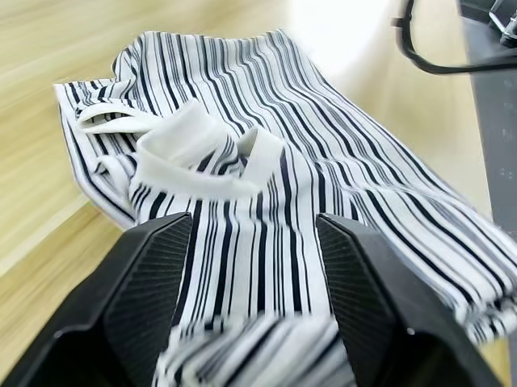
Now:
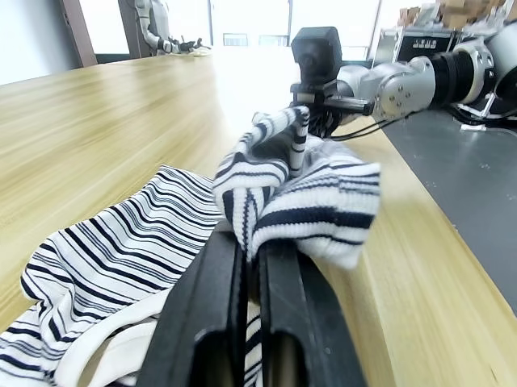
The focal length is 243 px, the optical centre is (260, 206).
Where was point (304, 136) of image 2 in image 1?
moved
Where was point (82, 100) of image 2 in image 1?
out of view
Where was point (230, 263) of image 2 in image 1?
moved
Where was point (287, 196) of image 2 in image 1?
moved
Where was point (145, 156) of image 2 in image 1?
[57, 63]
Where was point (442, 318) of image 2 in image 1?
out of view
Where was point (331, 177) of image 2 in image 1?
moved
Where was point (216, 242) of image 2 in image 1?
moved
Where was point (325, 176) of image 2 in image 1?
moved
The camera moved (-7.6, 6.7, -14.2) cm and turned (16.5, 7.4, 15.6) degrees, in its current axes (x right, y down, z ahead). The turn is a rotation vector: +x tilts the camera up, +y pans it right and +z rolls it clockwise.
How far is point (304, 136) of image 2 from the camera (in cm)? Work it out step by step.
Match in image 1: it moved, so can't triangulate
Depth ≈ 10.5 cm
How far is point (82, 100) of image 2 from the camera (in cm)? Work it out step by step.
Match in image 1: out of view, so can't triangulate
Depth ≈ 61.8 cm
